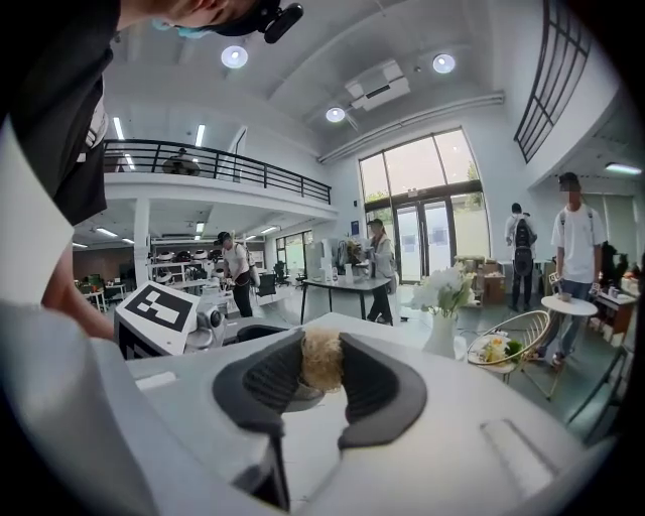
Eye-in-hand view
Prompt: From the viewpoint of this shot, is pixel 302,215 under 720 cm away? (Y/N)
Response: Y

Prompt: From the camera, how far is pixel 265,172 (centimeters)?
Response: around 363.0 cm

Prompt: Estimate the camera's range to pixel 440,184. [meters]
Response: around 3.236 m

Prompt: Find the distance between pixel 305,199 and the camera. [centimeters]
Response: around 430.8 cm

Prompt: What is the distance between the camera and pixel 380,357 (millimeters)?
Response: around 65 mm

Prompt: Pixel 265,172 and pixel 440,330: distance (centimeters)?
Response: around 453.6 cm

